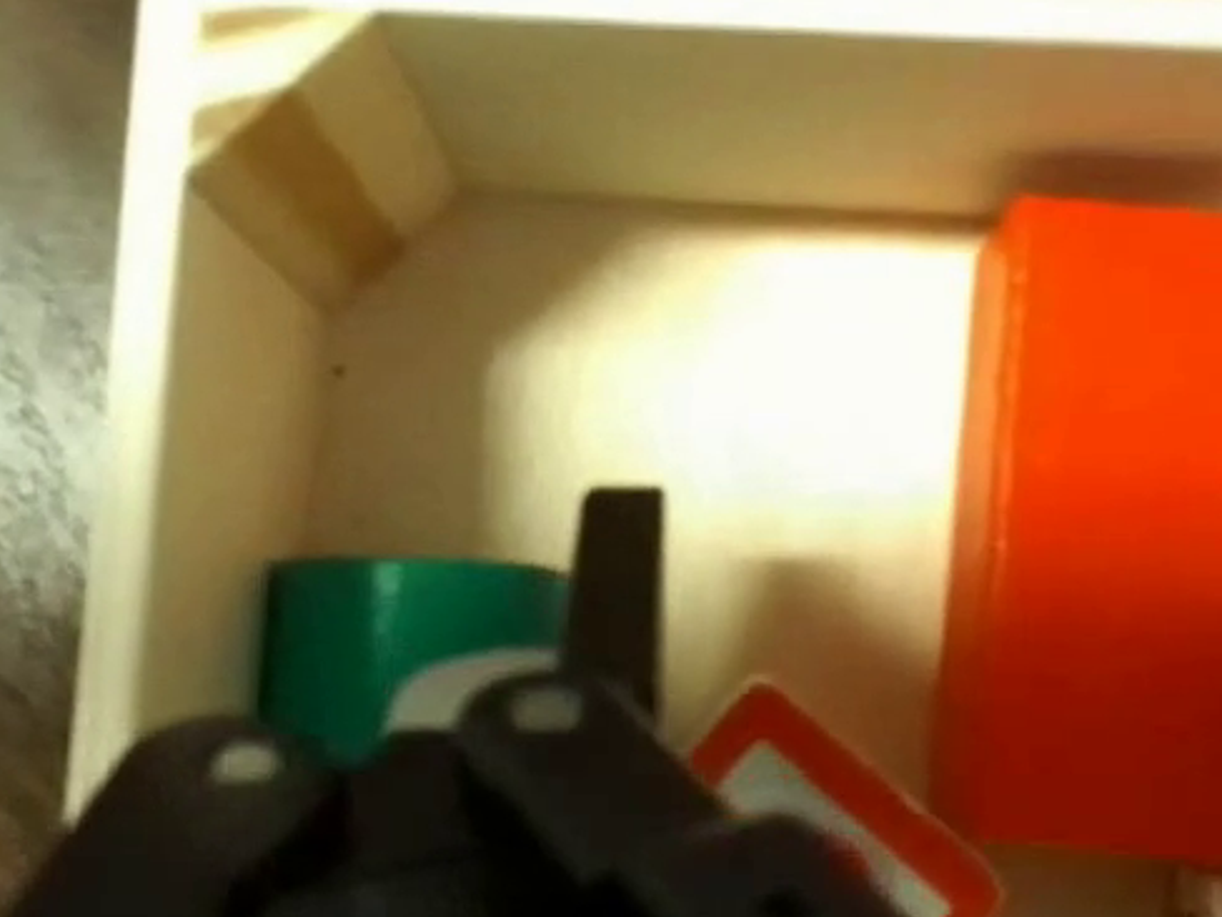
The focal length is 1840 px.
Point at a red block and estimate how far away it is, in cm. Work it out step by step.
Location: (1143, 517)
Endpoints: (1105, 854), (1168, 208)
Apparent size = √((1168 − 1105)² + (854 − 208)²) = 649 px
Physical size ≈ 6.0 cm
Depth = focal length × physical size ÷ apparent size = 1840 × 6.0 ÷ 649 = 17.0 cm
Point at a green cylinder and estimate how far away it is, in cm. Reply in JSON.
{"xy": [404, 632], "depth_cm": 16.5}
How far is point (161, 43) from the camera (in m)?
0.14
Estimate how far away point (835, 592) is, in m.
0.20
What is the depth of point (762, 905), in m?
0.10
